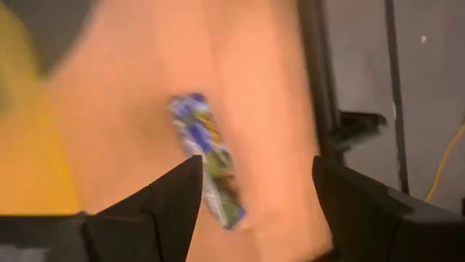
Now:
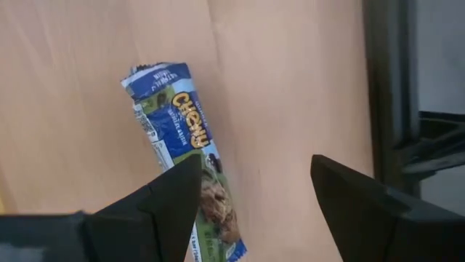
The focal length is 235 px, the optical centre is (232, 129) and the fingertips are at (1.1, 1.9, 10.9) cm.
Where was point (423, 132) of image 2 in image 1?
[344, 124]
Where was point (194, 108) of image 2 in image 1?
[211, 121]
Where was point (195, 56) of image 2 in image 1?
[206, 86]
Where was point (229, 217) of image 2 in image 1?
[237, 189]
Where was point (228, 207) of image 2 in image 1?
[236, 183]
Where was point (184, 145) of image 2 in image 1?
[208, 145]
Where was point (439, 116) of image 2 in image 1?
[352, 113]
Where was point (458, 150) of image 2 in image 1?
[361, 133]
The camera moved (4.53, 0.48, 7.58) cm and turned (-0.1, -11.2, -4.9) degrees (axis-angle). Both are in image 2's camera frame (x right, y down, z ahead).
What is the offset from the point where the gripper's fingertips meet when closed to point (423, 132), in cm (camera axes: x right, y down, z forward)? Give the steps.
Match in image 1: (344, 124)
Lens distortion: small, but there's too little parallax to triangulate reliably
Depth ≈ 15.8 cm
Right of the camera ≈ 13.1 cm
Down from the camera ≈ 0.2 cm
From the fingertips = (right, down, depth) − fingertips = (13.1, 0.2, 15.8) − (1.1, 1.9, 10.9) = (12.0, -1.7, 4.9) cm
If I closed now, would that point be between the fingertips? no
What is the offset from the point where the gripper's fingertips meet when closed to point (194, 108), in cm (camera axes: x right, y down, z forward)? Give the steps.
Match in image 1: (211, 121)
Lens distortion: small
With the camera's turn undone = (211, 121) rotated by (0.1, 11.2, 4.9) degrees = (258, 121)
Parallax in x = 258 − 194 = 64 px
Pixels from centre = 258 − 232 = 26 px
Depth = (focal length × move right − pixels from centre × move ahead) / parallax = (235 × 4.53 − 26 × 7.58) / 64 = (1064.55 − 197.08) / 64 = 867.47 / 64 = 13.6 cm
Right of the camera = (x − centre x) × depth / focal length = (194 − 232) × 13.6 / 235 = -2.2 cm
Down from the camera = (y − centre y) × depth / focal length = (108 − 129) × 13.6 / 235 = -1.2 cm
From the fingertips = (right, down, depth) − fingertips = (-2.2, -1.2, 13.6) − (1.1, 1.9, 10.9) = (-3.3, -3.1, 2.7) cm
If I closed now, would that point be between the fingertips? no
